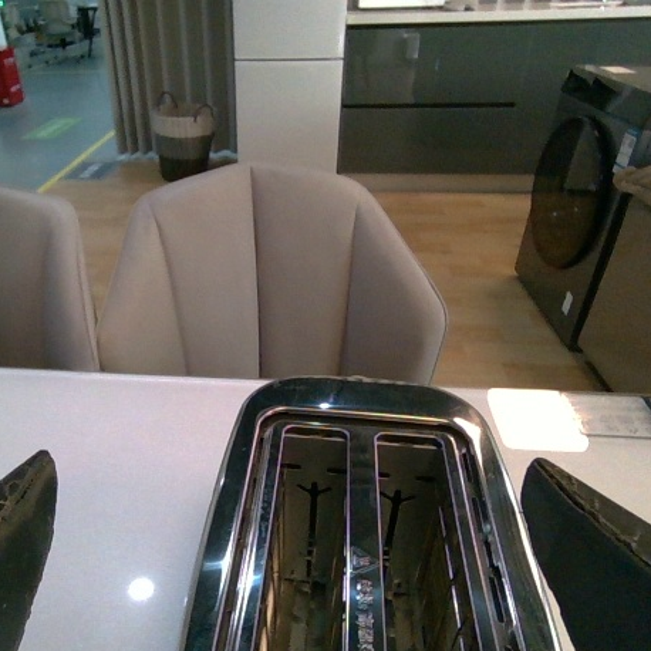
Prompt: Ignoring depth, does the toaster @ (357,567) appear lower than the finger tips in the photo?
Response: Yes.

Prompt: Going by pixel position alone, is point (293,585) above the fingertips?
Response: No.

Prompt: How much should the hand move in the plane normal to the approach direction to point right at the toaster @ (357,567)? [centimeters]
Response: Move 4.4cm right and 14.4cm down.

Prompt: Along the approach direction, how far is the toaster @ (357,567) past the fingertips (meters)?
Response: Estimated 0.095m.

